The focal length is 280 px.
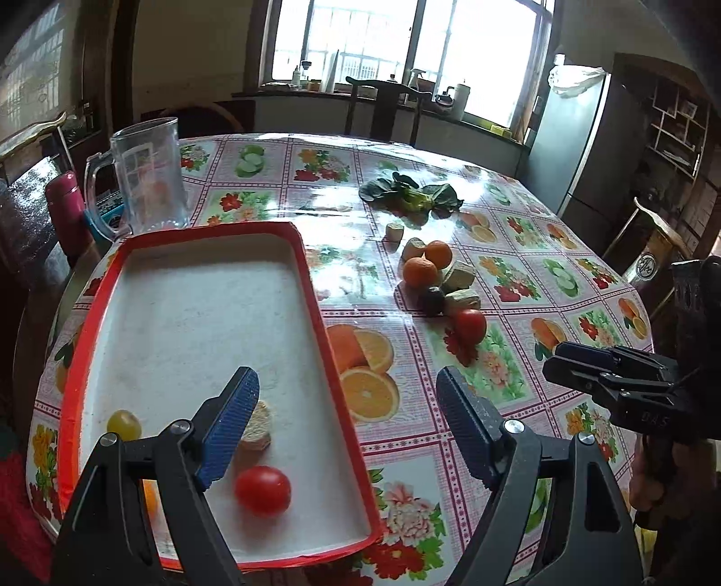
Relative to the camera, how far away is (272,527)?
11.8 centimetres

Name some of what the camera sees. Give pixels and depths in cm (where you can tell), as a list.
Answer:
- yellow-green fruit [124,424]: 12.2 cm
- red tomato [262,490]: 11.5 cm
- clear plastic jug [149,174]
- dark fruit [431,301]: 25.9 cm
- beige chunk [257,426]: 14.0 cm
- pink bottle [66,203]

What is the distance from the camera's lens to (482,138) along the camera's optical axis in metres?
1.403

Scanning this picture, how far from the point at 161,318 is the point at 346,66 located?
1.752m

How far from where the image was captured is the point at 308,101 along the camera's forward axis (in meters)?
1.266

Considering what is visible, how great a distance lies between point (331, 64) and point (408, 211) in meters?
1.434

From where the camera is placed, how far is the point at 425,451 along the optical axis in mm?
169

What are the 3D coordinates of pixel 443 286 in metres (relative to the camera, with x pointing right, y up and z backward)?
(0.105, 0.010, -0.290)

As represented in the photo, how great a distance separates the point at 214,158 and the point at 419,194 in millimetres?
344

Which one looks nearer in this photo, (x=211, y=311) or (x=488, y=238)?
(x=211, y=311)

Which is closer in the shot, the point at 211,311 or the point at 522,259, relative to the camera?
the point at 211,311

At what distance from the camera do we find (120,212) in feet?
0.923

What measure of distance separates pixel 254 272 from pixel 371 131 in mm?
1381

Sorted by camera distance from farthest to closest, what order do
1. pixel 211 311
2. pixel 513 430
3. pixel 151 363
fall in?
pixel 211 311 > pixel 151 363 > pixel 513 430

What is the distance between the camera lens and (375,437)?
17.4 cm

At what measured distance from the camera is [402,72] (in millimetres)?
1245

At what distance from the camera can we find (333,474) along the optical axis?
0.150 metres

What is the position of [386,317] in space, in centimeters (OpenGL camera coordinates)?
(3.7, -2.0, -25.6)
